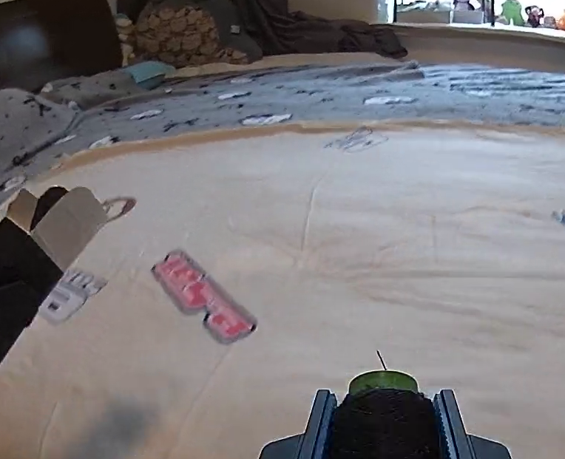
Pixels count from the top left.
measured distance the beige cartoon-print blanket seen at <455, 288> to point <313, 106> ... 61 centimetres
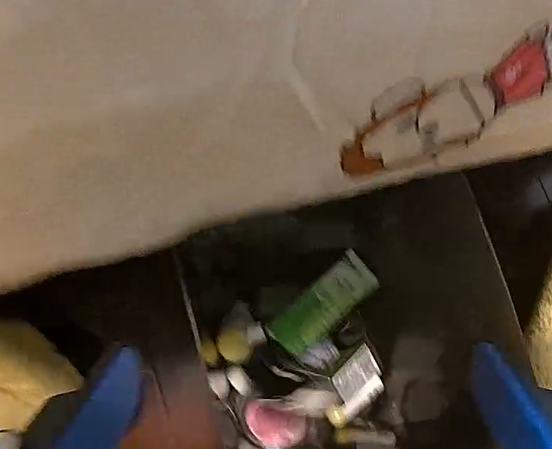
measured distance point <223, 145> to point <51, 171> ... 7 centimetres
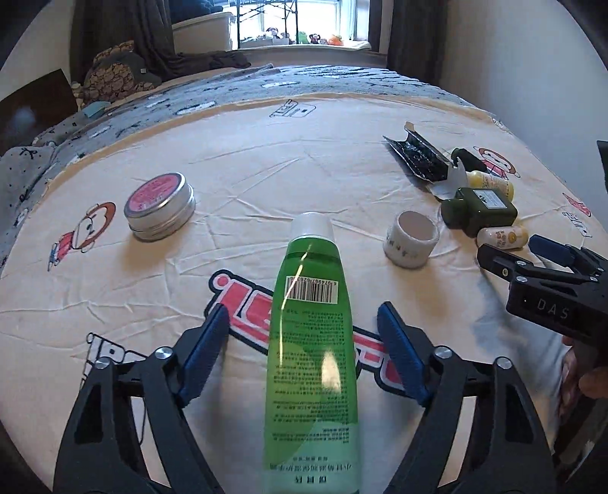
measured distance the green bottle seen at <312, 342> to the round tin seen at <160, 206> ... 15 centimetres
